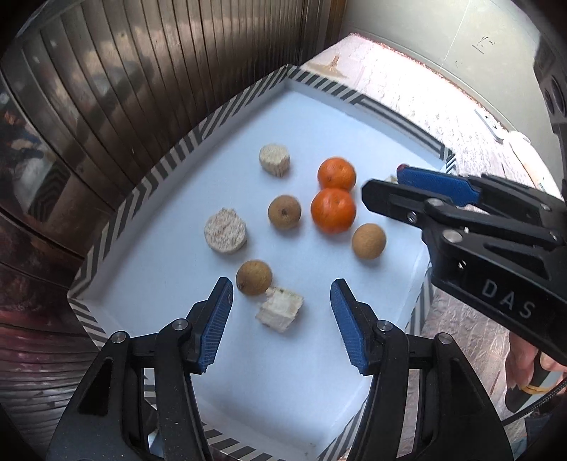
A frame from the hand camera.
Camera-to-point at (236, 165) range in centimeters? Digits only.
Answer: 19.0
Camera-to-point at (402, 181) range in centimeters? Digits only.
Answer: 13.5
Camera-to-point at (255, 89) range in centimeters? Digits only.
Answer: 19.2
Camera-to-point at (122, 246) range in centimeters? Digits only.
Answer: 14.8
